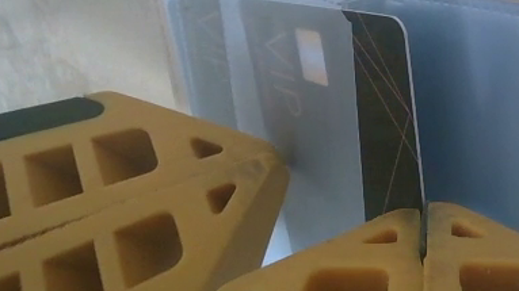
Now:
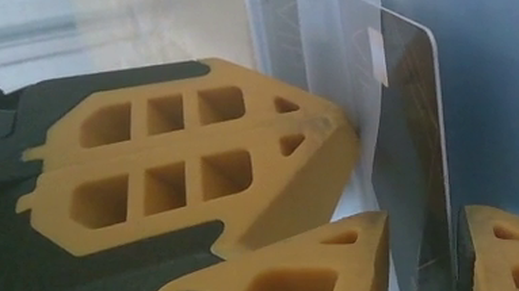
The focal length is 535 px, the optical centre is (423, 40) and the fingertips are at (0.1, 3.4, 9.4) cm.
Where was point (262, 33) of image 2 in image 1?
[182, 42]
